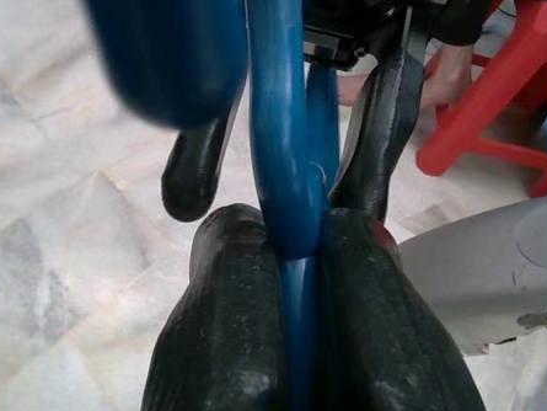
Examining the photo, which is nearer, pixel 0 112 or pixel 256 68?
pixel 256 68

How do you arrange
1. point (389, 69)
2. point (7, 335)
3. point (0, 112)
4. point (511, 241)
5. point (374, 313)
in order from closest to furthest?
point (374, 313), point (389, 69), point (511, 241), point (7, 335), point (0, 112)

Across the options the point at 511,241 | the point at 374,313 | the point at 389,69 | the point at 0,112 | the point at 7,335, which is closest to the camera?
the point at 374,313

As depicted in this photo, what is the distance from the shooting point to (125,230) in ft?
3.156

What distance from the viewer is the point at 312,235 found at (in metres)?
0.078

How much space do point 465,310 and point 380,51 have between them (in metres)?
0.229

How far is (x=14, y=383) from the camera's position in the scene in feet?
2.598

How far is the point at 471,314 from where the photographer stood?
338mm

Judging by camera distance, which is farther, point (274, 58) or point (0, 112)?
point (0, 112)

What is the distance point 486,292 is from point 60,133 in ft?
3.148

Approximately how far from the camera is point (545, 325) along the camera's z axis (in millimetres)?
314

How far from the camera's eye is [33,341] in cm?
82.8

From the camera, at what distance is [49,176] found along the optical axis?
0.991m

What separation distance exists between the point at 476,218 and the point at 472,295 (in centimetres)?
5.8

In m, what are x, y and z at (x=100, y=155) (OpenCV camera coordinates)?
(-0.369, -0.106, 1.038)

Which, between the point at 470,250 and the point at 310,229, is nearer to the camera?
the point at 310,229

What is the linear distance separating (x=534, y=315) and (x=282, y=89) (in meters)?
0.298

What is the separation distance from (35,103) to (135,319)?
0.549 meters

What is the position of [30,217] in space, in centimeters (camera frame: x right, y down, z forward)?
(-47.1, 2.3, 93.9)

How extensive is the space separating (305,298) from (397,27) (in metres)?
0.120

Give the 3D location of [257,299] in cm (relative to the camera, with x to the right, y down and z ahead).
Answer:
(-0.2, 1.2, 6.5)

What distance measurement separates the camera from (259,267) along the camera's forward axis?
0.070 meters

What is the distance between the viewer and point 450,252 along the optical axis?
35.4 cm
